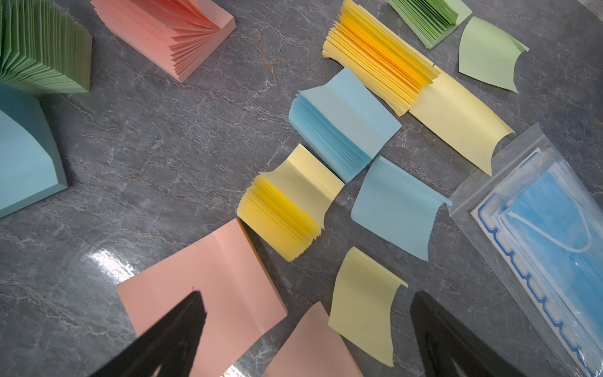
Which is more close to camera, the green page at 490,51 or the salmon page at 309,345? Answer in a sentence.
Answer:
The nearer one is the salmon page.
